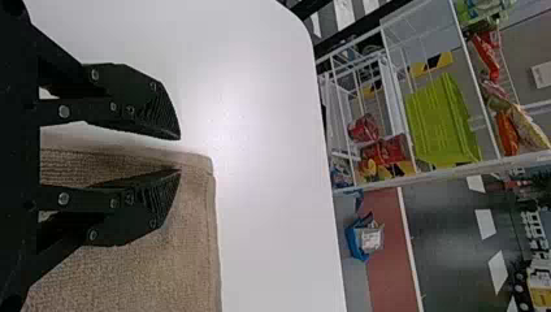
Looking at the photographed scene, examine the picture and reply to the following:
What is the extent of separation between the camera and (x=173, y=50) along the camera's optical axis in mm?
237

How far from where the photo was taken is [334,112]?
72.91 inches

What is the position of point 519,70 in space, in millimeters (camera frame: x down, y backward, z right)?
(-452, -1502, 1313)

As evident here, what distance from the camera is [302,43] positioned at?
1.295ft

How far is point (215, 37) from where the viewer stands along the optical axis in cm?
27.6

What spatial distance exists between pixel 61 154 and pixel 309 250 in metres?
0.24

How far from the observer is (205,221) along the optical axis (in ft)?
0.69

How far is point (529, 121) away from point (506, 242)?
8016 mm

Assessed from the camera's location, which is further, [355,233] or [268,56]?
[355,233]

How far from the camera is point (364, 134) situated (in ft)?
4.35

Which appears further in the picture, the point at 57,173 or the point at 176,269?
the point at 176,269

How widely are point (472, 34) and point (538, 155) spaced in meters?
0.54

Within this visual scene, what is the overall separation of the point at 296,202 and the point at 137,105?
0.20m

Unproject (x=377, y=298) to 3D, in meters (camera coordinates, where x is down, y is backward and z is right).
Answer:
(1.027, -1.996, 0.728)

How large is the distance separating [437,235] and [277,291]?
360.2 cm

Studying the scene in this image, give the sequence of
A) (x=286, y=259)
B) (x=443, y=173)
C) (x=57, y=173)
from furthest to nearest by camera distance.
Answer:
(x=443, y=173), (x=286, y=259), (x=57, y=173)

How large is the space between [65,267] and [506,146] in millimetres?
1224

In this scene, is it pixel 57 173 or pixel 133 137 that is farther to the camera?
pixel 133 137

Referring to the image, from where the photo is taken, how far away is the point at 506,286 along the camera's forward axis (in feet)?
18.03

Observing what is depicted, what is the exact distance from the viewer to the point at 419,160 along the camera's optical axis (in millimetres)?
1185

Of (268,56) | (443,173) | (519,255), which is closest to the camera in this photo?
(268,56)

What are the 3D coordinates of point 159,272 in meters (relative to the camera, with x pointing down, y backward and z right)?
(0.077, -0.183, -0.076)

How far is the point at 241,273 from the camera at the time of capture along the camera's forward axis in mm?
234
